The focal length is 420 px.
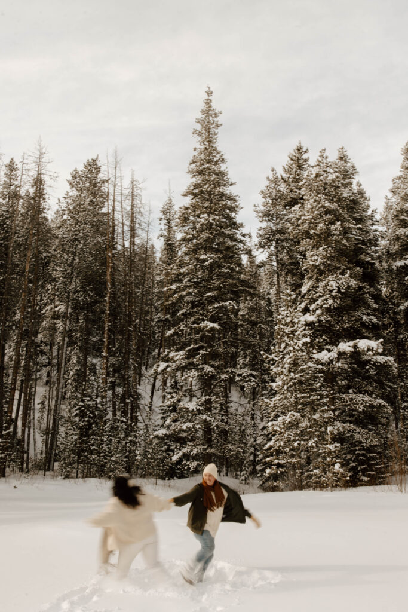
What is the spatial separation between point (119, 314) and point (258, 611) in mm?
25373

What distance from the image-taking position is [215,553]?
643 cm

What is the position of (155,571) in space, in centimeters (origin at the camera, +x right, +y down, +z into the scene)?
(-58, 317, 501)

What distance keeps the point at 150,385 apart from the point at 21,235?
20.5 m

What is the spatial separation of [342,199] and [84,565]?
18556 millimetres

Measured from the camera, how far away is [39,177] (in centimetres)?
1994

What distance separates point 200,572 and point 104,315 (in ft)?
78.7

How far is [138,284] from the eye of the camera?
1380 inches

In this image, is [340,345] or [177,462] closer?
[340,345]

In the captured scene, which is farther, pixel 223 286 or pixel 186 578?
pixel 223 286

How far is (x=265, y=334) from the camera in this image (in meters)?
35.8

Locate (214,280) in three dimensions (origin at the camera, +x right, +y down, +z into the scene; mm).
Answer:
(469, -1108, 18328)

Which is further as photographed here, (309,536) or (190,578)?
(309,536)

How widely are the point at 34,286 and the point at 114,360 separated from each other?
33.7 feet

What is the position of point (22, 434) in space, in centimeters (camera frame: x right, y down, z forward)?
(-841, 596, 1945)

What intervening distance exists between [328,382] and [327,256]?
5367mm

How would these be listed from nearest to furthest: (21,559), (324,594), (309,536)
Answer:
1. (324,594)
2. (21,559)
3. (309,536)

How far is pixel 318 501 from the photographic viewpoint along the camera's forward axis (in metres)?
11.1

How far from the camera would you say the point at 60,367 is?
24547 mm

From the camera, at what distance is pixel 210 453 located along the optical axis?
16266 mm

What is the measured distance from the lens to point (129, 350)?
2578cm

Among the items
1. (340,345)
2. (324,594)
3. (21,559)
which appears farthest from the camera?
(340,345)

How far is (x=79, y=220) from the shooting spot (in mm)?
25859
